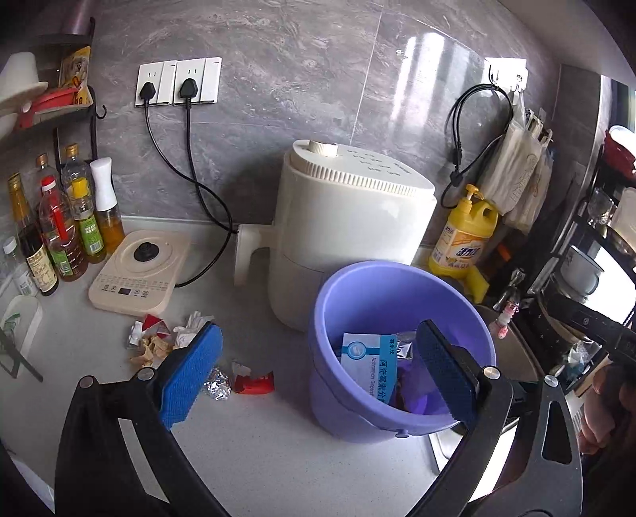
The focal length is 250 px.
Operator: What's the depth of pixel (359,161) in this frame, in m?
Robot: Roughly 0.30 m
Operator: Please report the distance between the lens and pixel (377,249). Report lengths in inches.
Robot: Roughly 11 in
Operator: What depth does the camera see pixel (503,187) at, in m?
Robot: Roughly 0.43 m
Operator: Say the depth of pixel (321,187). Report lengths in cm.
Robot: Roughly 24 cm
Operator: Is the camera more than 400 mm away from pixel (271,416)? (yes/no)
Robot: No
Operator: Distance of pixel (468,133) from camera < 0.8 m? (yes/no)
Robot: Yes
